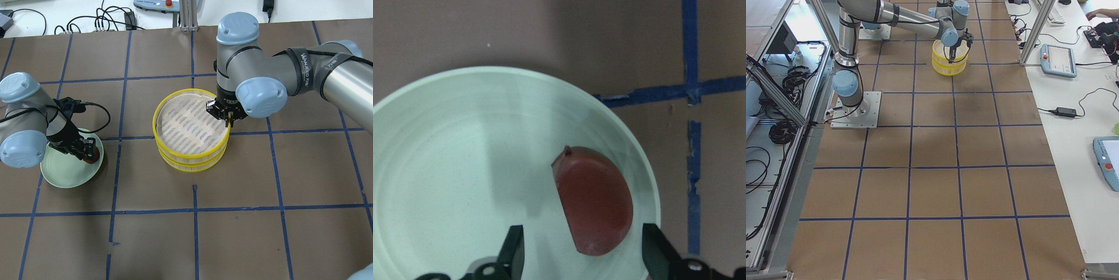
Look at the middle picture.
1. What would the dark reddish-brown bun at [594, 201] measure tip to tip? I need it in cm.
Somewhere around 6.3 centimetres.
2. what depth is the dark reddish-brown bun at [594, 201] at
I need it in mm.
The camera is 148 millimetres from the dark reddish-brown bun at [594, 201].
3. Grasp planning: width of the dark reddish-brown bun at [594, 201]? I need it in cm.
3.8 centimetres, roughly.
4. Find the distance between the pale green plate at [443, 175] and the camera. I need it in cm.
It's about 17.3 centimetres away.
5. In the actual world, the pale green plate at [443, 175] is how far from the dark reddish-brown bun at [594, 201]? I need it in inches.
Roughly 3.8 inches.
